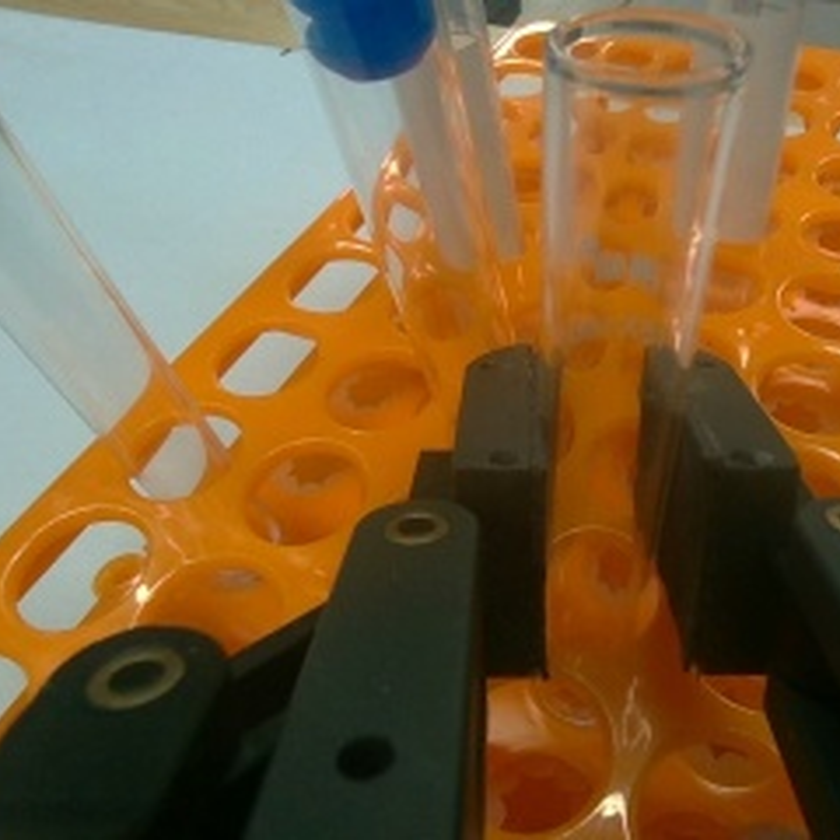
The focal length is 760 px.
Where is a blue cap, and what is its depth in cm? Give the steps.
Location: (365, 36)
Endpoints: (306, 40), (428, 40)
Size in pixels = 428 - 306 = 122 px
Actual size: about 1.1 cm
Distance = focal length * actual size / size in pixels = 760 * 1.1 / 122 = 6.9 cm
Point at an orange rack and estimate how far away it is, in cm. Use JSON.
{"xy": [628, 743], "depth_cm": 7.9}
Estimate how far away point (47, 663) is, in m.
0.092
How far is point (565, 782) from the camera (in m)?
0.080
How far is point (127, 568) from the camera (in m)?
0.108
